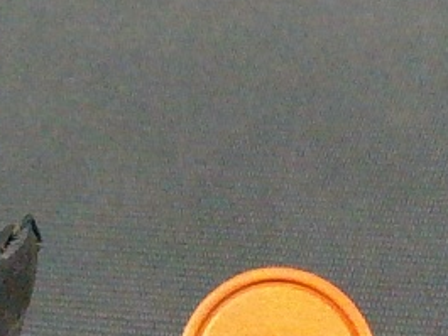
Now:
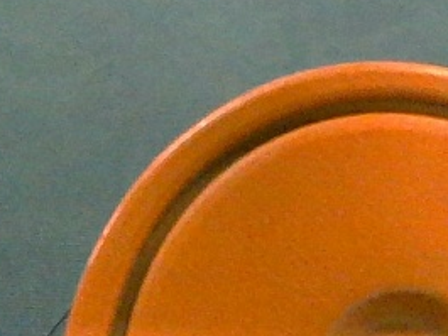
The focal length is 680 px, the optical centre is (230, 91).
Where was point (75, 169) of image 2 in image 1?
[199, 196]
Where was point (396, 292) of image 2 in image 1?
moved
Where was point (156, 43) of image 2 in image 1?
out of view
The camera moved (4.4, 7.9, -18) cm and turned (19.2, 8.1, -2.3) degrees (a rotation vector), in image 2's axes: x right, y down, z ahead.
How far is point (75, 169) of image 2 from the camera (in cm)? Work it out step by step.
In image 1: (199, 196)
Lens distortion: small
Without the rotation = (199, 196) rotated by (-19.2, -8.1, 2.3) degrees = (81, 453)
Disparity in y = 453 - 169 = 284 px
Pixels from centre = 453 - 91 = 362 px
Depth = (focal length × move down - pixels from centre × move ahead) / disparity = (680 × 7.9 - 362 × (-18)) / 284 = (5372 - (-6516)) / 284 = 11888 / 284 = 41.9 cm
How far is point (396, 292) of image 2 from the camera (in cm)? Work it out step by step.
In image 1: it moved, so can't triangulate
Depth by eye ≈ 8.0 cm
